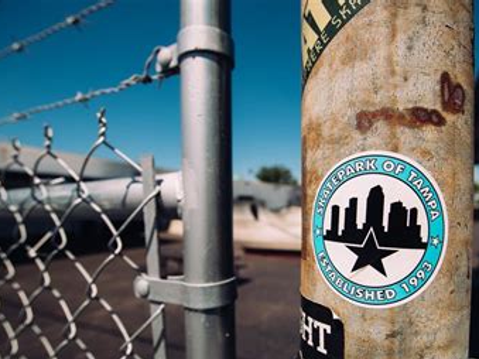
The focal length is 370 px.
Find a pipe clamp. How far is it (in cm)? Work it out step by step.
Pixel: (185, 291)
Edge pixels: (134, 287), (235, 296)
Span in pixels = √((235 − 134)² + (296 − 287)²) = 101 px
Real span ≈ 11.5 cm
Depth = focal length × real span ÷ span in pixels = 370 × 11.5 ÷ 101 = 42.1 cm
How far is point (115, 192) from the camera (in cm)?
48.0
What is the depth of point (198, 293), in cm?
41.1
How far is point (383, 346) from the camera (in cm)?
36.6
